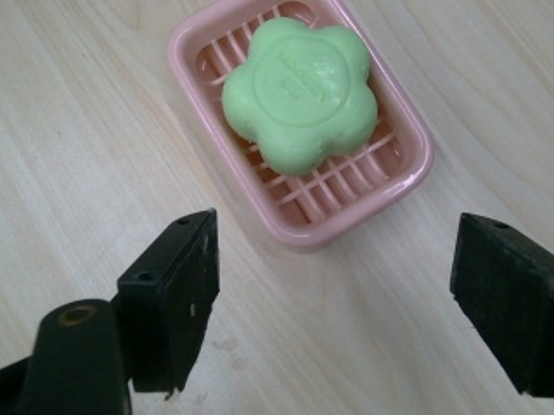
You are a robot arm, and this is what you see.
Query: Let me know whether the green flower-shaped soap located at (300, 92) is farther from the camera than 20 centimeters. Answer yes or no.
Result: No
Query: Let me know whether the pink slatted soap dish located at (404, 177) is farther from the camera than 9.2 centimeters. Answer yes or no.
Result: Yes
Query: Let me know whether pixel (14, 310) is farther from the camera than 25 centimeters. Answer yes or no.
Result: No
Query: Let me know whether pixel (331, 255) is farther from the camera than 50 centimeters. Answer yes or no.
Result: No
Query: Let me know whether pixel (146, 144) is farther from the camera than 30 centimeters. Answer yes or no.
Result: No
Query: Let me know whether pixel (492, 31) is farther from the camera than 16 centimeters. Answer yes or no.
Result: Yes
